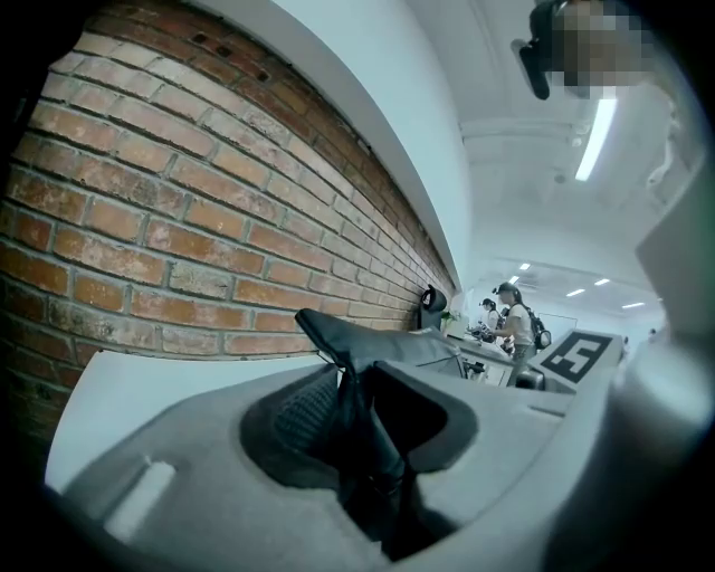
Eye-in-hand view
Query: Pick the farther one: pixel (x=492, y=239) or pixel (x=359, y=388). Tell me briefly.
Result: pixel (x=492, y=239)
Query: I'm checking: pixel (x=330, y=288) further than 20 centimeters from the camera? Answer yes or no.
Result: Yes
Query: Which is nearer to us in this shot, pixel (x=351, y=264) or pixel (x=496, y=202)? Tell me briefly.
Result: Pixel (x=351, y=264) sits closer.
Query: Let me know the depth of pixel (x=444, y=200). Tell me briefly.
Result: Its depth is about 79.4 centimeters.
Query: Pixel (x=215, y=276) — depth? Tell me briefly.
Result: It's 25.8 centimeters away.
